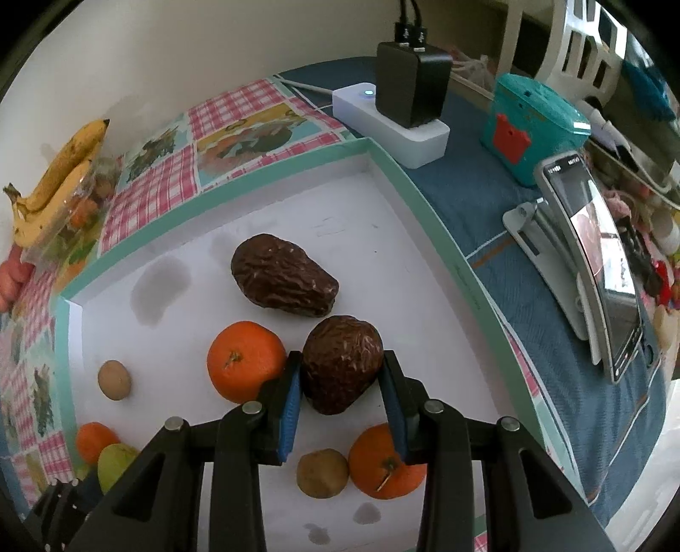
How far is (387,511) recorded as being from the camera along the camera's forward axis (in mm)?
96

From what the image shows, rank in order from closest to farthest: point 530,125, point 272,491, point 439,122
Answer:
point 272,491
point 530,125
point 439,122

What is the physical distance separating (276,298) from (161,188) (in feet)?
0.596

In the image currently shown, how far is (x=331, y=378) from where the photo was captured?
0.327 ft

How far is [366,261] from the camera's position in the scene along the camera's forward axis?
0.147 meters

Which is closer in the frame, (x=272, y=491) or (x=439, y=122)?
(x=272, y=491)

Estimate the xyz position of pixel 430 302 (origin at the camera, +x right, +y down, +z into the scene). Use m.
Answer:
(0.050, 0.006, 0.135)

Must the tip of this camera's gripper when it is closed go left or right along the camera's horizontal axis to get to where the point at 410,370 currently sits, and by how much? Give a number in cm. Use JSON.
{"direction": "right", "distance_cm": 3.5}

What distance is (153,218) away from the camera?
6.67 inches

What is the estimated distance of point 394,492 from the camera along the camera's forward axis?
0.262 ft

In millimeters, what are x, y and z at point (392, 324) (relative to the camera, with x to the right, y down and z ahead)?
(28, 17, 132)

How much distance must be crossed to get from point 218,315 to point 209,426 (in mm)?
80

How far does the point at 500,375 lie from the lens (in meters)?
0.106

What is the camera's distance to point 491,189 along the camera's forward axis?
17.0 cm

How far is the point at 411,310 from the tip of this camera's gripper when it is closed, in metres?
0.046

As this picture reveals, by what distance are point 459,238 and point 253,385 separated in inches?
5.70

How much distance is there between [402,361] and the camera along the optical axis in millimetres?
125

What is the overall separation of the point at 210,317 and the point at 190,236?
0.211ft

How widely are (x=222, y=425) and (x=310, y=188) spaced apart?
15.2 cm

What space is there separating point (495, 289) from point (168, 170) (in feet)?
1.018

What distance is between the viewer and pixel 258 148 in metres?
0.190

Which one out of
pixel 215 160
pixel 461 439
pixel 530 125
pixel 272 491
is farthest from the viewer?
pixel 215 160

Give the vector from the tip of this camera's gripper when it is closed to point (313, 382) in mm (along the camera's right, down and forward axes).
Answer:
(-11, 1, -27)

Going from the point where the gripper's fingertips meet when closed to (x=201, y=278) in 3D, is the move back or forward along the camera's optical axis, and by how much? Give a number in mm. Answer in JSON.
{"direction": "forward", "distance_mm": 20}

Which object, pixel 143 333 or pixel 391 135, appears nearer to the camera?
pixel 143 333

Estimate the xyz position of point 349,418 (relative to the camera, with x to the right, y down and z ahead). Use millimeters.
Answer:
(5, 61, 116)

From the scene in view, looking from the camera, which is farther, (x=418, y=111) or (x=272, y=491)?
(x=418, y=111)
